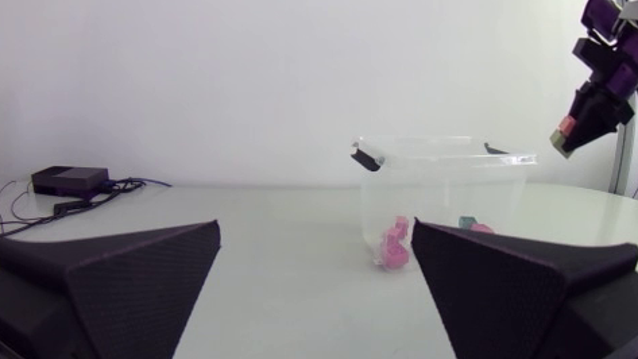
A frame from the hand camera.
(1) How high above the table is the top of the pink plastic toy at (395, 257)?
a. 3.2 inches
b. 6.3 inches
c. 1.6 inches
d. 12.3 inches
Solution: c. 1.6 inches
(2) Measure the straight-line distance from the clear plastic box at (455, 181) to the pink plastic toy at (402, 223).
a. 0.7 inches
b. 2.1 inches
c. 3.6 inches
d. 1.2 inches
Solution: c. 3.6 inches
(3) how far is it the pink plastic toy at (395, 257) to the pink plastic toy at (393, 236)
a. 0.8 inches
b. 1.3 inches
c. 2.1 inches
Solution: b. 1.3 inches
